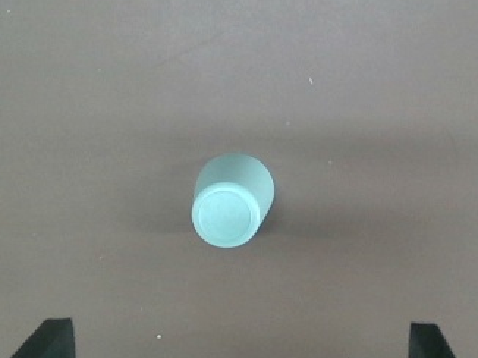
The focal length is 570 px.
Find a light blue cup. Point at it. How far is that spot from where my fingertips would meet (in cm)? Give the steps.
Where the fingertips would meet: at (247, 336), depth ≈ 16.4 cm
Light blue cup: at (233, 194), depth ≈ 46.4 cm
Ahead = object depth − fingertip depth = 46.4 − 16.4 = 30.0 cm
Right of the fingertips ≈ -3.1 cm
Down from the fingertips ≈ -0.7 cm
Total distance = √(ahead² + right² + down²) = √(30.0² + (-3.1)² + (-0.7)²) = 30.2 cm
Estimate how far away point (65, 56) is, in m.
0.530
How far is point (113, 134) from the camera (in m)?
0.541
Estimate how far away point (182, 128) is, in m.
0.541
